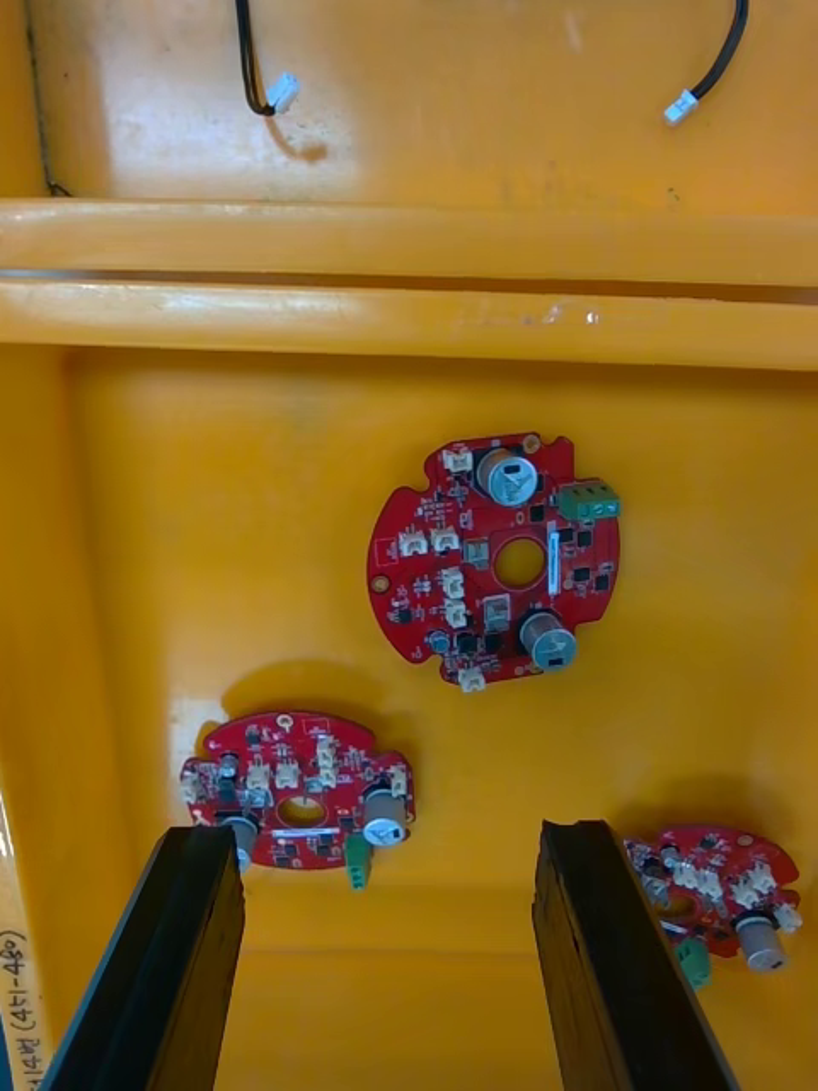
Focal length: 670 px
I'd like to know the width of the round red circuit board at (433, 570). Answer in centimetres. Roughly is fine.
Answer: approximately 9 centimetres
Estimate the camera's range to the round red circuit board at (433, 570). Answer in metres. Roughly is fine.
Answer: approximately 0.23 metres
